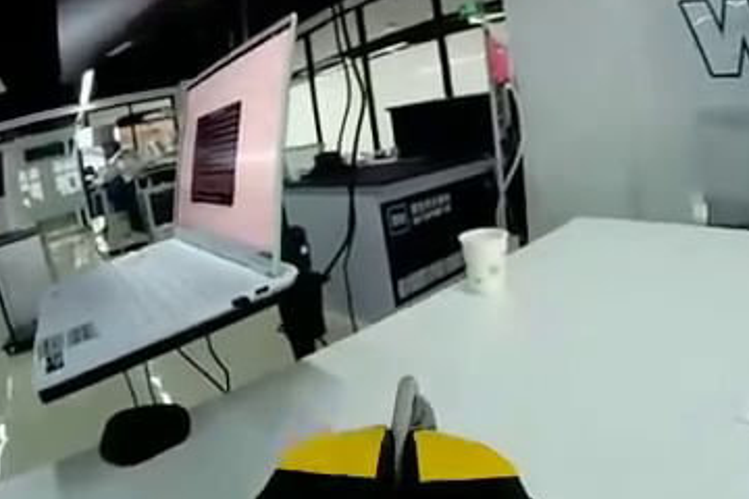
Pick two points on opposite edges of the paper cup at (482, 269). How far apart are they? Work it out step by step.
Real span: about 9.0 cm
Opposite edges: (482, 229), (482, 292)
Span in pixels = 292 - 229 = 63 px
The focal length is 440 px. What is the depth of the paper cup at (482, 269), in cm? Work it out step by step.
Distance = focal length * real span / span in pixels = 440 * 9.0 / 63 = 62.9 cm
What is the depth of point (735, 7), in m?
1.563
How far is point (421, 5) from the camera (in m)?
3.559
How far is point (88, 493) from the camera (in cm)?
26.1
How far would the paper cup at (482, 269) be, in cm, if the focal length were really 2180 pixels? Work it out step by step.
Distance = focal length * real span / span in pixels = 2180 * 9.0 / 63 = 311.4 cm
